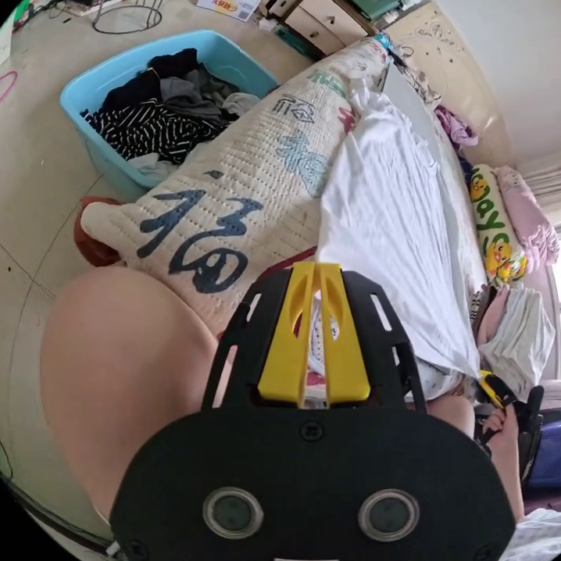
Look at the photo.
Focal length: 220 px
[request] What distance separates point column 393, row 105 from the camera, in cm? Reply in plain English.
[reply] Point column 393, row 105 appears at a camera distance of 44.5cm.
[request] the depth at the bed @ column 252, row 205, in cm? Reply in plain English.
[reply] Seen from the camera, the bed @ column 252, row 205 lies at a depth of 18.5cm.
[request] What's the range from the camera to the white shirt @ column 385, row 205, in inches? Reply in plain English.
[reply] In this image, the depth of the white shirt @ column 385, row 205 is roughly 11.8in.
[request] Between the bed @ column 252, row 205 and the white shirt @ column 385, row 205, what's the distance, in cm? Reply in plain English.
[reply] The bed @ column 252, row 205 and the white shirt @ column 385, row 205 are 22.5cm apart.
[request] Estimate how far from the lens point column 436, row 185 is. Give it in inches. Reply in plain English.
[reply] The camera is separated from point column 436, row 185 by 20.5in.
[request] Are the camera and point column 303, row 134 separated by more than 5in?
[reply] Yes
